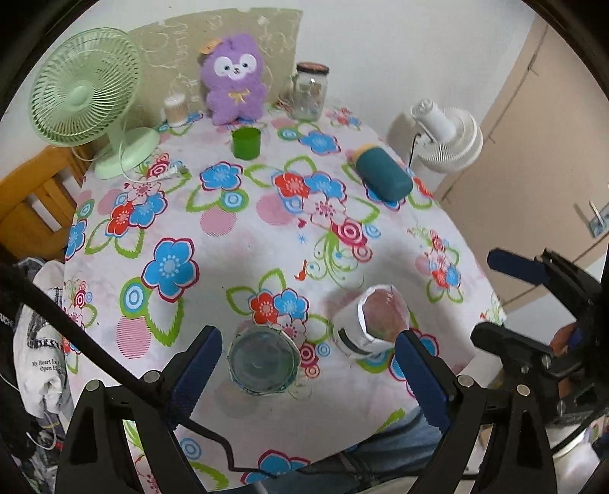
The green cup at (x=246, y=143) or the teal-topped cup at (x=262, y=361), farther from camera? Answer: the green cup
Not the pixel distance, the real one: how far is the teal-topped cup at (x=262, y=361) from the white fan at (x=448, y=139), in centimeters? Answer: 85.8 cm
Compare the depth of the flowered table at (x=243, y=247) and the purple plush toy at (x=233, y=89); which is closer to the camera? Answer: the flowered table
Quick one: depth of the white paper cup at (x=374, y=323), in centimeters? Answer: 20.9 cm
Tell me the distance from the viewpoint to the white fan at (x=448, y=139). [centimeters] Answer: 61.3 cm
